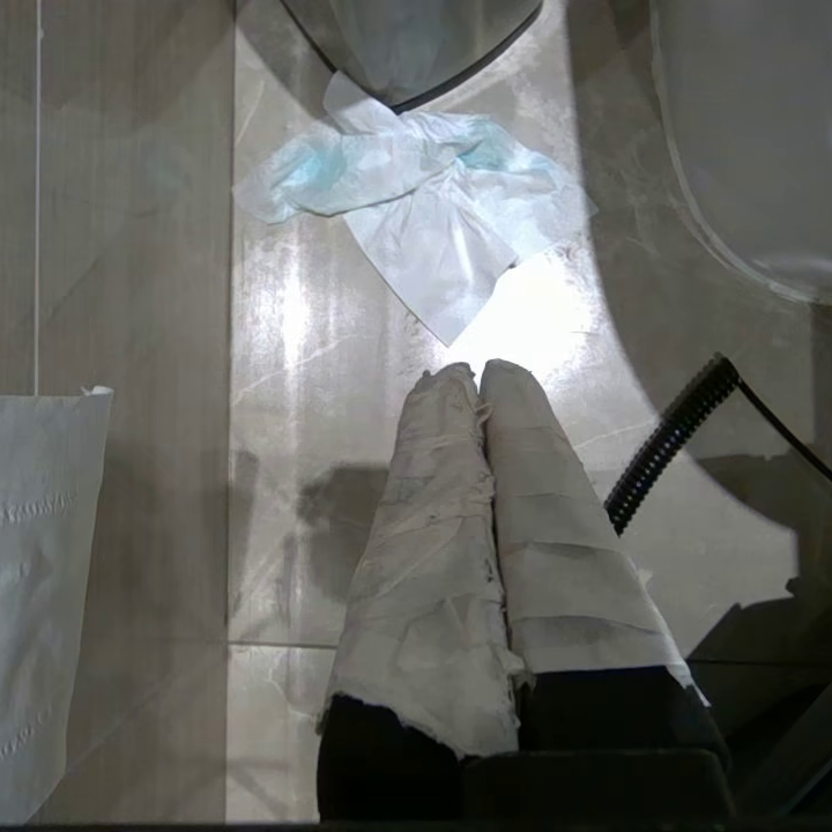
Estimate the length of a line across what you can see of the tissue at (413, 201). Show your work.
Physical size ≈ 14.0 cm
Edges: (373, 263), (472, 115)
Apparent size = √((472 − 373)² + (263 − 115)²) = 178 px
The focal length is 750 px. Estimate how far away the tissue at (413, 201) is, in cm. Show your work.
Distance = focal length × physical size ÷ apparent size = 750 × 14.0 ÷ 178 = 59.0 cm
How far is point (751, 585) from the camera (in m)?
0.600
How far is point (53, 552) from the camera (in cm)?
16.0
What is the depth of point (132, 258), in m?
0.424
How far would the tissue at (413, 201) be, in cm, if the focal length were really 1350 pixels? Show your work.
Distance = focal length × physical size ÷ apparent size = 1350 × 14.0 ÷ 178 = 106.2 cm
